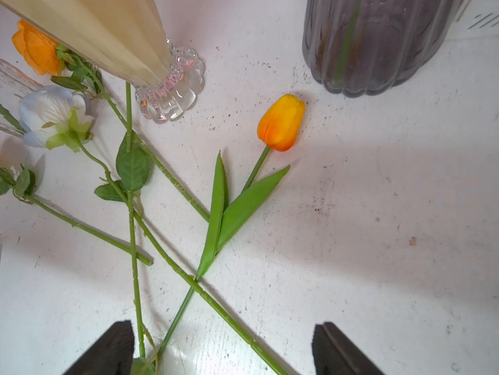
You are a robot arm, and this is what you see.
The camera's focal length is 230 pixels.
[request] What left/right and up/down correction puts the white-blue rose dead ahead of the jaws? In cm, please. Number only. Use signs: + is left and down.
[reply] [21.5, -5.5]
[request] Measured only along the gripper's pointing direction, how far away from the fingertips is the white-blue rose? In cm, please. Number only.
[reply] 23.2
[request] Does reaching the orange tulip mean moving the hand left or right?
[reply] right
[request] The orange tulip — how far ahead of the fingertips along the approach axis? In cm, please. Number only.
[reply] 14.0
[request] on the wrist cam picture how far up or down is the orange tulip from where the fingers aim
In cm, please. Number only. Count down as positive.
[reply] -5.9
